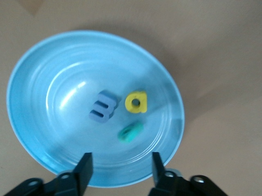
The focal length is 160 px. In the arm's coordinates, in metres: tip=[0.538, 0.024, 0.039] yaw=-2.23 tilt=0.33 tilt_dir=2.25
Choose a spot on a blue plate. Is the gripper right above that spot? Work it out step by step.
Blue plate: pixel (33, 123)
Going straight down, the gripper lands at: (126, 137)
Offset right in the picture ≈ -0.114 m
Offset up in the picture ≈ 0.022 m
Picture right, in the arm's axes = (cos(yaw), sin(yaw)) = (cos(-2.23), sin(-2.23)) = (-0.612, -0.790)
Picture up, in the arm's axes = (-sin(yaw), cos(yaw)) = (0.790, -0.612)
Move = offset right × picture right + offset up × picture up = -0.114 × (-0.612, -0.790) + 0.022 × (0.790, -0.612) = (0.087, 0.077) m
Target = tip + move = (0.538, 0.024) + (0.087, 0.077) = (0.625, 0.101) m
Distance to move = √(0.087² + 0.077²) = 0.116 m
Lined up (within 0.02 m)? 0.116 ≥ 0.02, so no
